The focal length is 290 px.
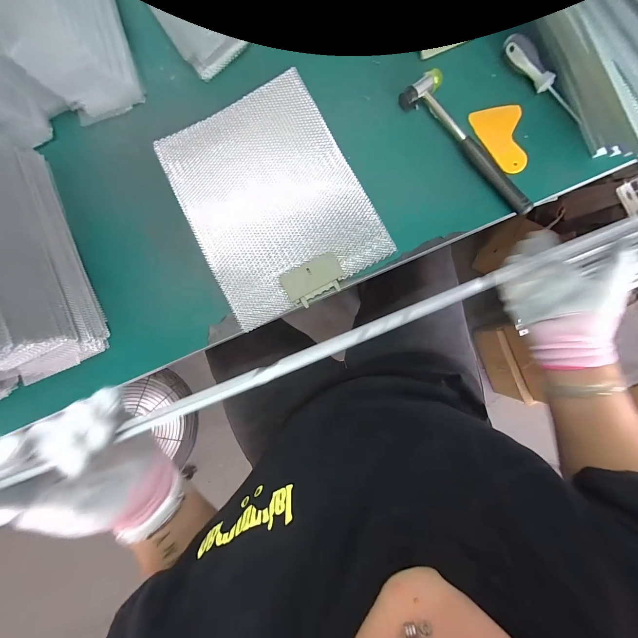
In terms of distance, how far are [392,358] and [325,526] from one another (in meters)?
0.366

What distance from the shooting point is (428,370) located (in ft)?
1.733

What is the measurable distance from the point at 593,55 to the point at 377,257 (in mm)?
338

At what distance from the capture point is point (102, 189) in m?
0.489

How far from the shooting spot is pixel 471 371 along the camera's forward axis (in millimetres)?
540

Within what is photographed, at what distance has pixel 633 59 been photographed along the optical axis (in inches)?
13.18

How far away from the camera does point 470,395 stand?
0.494 meters

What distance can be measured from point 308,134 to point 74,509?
1.647 ft

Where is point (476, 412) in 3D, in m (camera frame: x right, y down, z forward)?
(0.263, 0.156, 0.485)

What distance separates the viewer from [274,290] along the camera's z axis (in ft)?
1.404

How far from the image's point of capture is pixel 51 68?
15.87 inches

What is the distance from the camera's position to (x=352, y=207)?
0.423 meters

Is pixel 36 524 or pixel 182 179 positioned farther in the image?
pixel 182 179

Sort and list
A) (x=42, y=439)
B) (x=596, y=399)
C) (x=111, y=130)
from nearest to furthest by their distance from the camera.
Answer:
(x=42, y=439), (x=596, y=399), (x=111, y=130)

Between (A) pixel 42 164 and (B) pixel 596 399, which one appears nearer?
(B) pixel 596 399

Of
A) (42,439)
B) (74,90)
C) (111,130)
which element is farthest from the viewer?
(111,130)

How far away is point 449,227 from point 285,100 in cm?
32.3

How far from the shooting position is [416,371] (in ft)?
1.758

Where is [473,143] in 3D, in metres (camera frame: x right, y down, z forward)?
(0.217, -0.247, 0.409)

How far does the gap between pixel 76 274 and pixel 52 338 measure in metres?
0.122

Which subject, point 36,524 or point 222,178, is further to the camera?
point 222,178

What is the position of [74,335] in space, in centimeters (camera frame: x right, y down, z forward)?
(-33.7, 2.3, 40.1)

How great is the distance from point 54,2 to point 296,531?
2.127 feet
